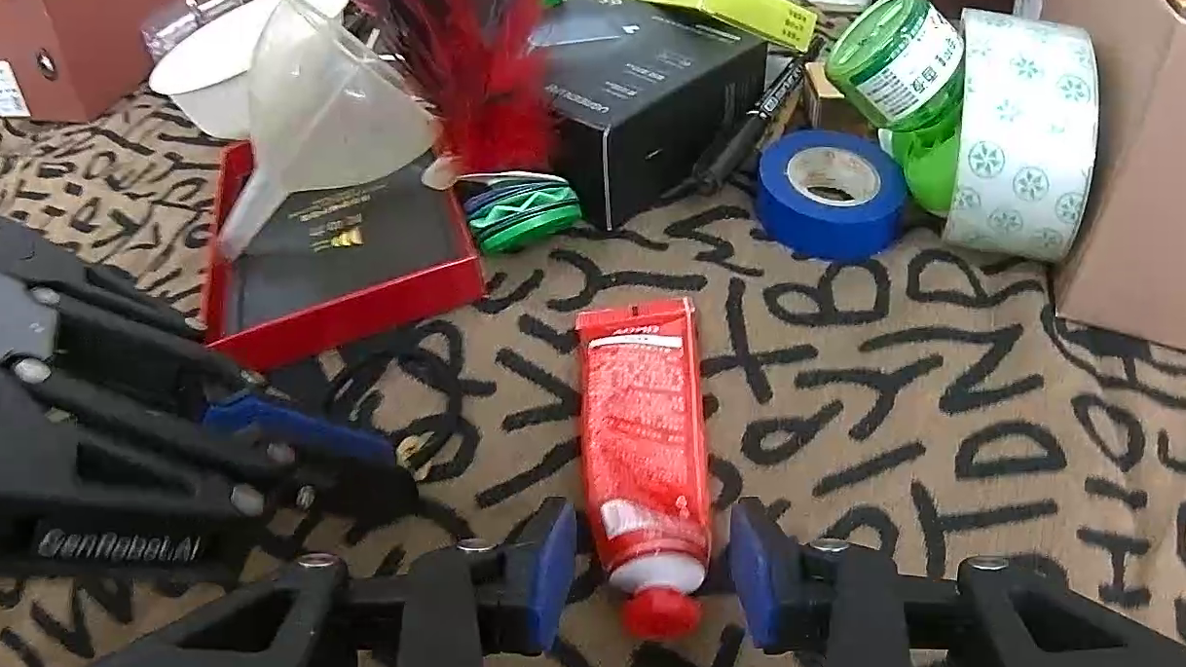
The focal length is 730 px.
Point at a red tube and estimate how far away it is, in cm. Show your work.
Pixel: (647, 429)
Opposite edges: (581, 477), (708, 466)
Size in the image = sqrt((708 - 581)^2 + (477 - 466)^2) = 127 px
Physical size ≈ 3.1 cm
Depth = focal length * physical size / size in the image = 730 * 3.1 / 127 = 17.8 cm
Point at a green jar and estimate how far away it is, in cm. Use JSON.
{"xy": [900, 60], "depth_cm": 20.8}
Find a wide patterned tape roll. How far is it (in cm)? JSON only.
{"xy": [1026, 137], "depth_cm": 20.2}
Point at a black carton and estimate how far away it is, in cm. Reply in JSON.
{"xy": [657, 108], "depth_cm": 24.8}
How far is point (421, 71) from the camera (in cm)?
23.3
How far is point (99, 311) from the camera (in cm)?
13.8
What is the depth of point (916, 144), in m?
0.245
